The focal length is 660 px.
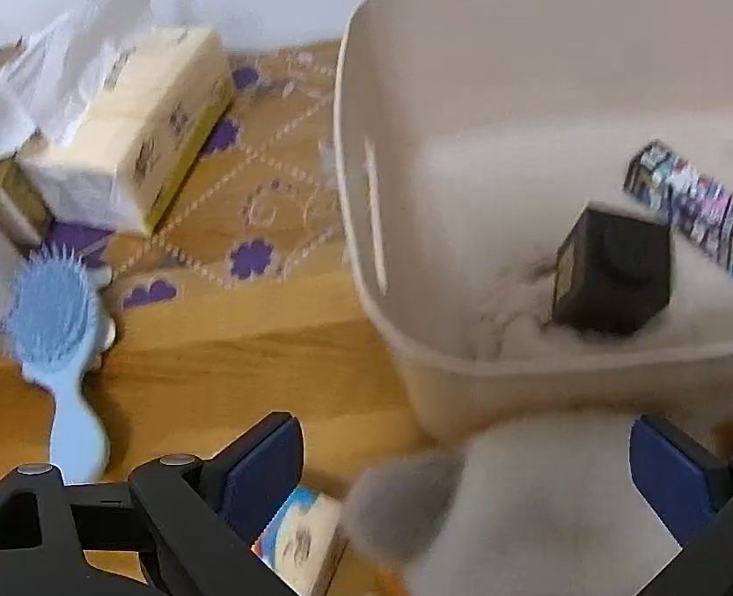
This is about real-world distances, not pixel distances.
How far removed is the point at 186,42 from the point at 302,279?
0.525 ft

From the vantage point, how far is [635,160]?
1.056 ft

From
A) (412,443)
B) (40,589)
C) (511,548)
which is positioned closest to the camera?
(40,589)

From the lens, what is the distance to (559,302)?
9.22 inches

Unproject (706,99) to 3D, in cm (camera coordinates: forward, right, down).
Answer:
(33.4, 19.3, -11.5)

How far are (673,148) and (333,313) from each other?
213 millimetres

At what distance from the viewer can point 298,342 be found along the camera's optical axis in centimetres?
33.2

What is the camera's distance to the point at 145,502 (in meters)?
0.09

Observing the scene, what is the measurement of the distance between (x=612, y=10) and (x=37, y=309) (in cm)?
33.7

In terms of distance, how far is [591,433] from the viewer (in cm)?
20.3

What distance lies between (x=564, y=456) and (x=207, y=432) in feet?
0.59

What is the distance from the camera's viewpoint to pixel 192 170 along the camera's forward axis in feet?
1.30

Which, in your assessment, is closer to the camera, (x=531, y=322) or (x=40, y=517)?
(x=40, y=517)

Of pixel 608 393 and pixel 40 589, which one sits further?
pixel 608 393

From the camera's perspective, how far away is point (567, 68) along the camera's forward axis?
32.4 cm

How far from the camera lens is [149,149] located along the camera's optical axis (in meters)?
0.34

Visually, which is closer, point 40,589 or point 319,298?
point 40,589

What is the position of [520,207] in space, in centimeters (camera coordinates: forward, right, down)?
(34.5, 8.2, -4.9)

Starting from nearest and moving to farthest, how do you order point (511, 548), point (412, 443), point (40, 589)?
point (40, 589), point (511, 548), point (412, 443)

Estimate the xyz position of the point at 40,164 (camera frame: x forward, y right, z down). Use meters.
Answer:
(0.335, -0.187, -0.072)

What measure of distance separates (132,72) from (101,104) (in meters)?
0.03

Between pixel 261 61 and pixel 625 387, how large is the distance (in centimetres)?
35.3

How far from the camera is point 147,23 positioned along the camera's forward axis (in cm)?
36.9
